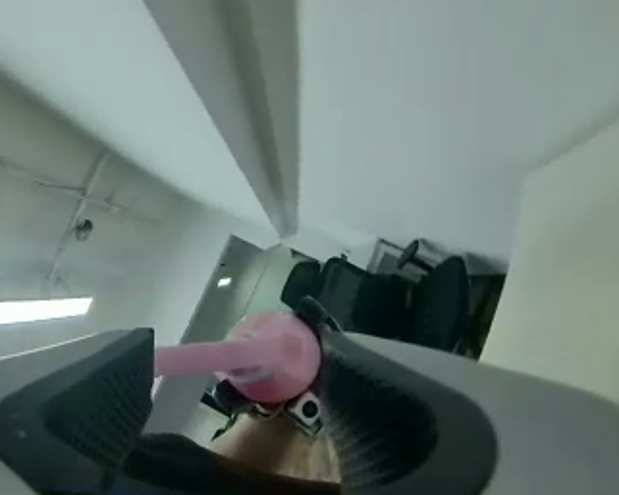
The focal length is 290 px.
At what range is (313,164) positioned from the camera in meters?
1.170

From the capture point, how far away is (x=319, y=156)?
1.077 metres

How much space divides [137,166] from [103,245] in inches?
45.09

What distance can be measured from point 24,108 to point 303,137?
1897mm

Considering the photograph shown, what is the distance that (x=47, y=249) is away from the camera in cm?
202.6

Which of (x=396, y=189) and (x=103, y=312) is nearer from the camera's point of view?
(x=396, y=189)

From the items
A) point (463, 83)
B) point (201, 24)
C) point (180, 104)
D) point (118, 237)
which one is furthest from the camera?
point (118, 237)

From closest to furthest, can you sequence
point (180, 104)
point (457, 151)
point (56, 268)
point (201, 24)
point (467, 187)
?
1. point (201, 24)
2. point (180, 104)
3. point (457, 151)
4. point (467, 187)
5. point (56, 268)

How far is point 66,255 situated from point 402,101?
3080 mm

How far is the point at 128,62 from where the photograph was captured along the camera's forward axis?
0.437m

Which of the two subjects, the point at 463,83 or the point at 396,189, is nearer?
the point at 463,83

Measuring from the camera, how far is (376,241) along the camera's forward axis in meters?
1.969

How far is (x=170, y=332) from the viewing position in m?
3.403

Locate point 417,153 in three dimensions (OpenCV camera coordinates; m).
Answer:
(0.303, -0.246, 0.776)

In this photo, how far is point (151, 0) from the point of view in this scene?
10.55 inches

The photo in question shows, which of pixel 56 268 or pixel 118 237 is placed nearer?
pixel 56 268

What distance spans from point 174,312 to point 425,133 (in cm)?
357.3

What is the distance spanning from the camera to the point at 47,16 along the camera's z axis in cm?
30.4

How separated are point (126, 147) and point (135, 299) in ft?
8.680

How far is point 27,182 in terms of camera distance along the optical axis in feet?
5.087

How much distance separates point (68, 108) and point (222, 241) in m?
2.584

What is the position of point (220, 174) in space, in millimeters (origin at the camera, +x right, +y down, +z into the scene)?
(-380, -318, 1192)

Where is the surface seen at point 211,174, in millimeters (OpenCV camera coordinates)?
(-459, -345, 1284)
